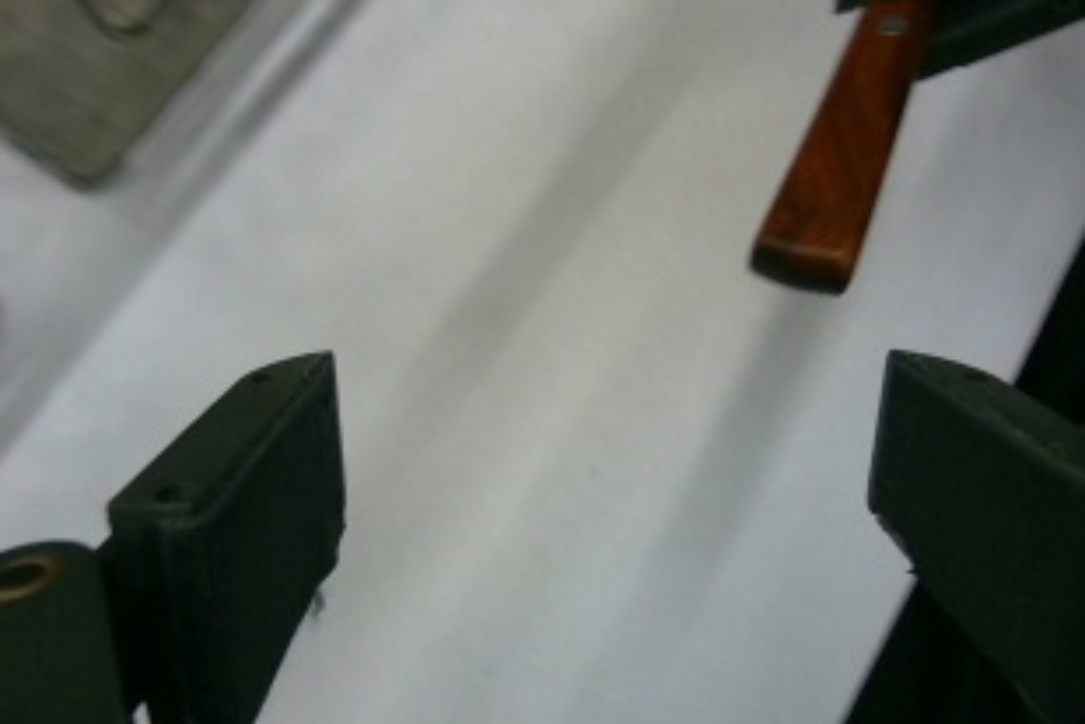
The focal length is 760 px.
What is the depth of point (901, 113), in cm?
13.4
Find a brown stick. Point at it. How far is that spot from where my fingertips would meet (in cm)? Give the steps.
Where the fingertips would meet: pixel (618, 387), depth: about 11.2 cm
Brown stick: pixel (810, 243), depth: about 11.9 cm
Forward = object depth - fingertip depth = 11.9 - 11.2 = 0.7 cm
Right of the fingertips: about 3.1 cm
Down from the fingertips: about -2.2 cm
Distance = sqrt(forward^2 + right^2 + down^2) = sqrt(0.7^2 + 3.1^2 + (-2.2)^2) = 3.9 cm
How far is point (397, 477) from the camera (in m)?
0.200
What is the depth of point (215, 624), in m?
0.067
